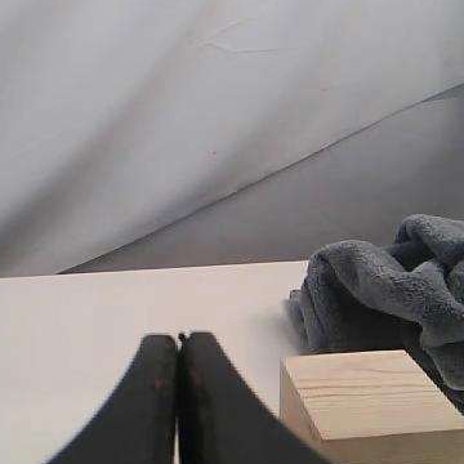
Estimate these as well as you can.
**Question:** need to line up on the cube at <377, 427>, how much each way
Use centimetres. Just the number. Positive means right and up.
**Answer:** [7.7, -8.3]

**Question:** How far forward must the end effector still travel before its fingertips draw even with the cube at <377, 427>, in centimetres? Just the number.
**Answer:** 10.3

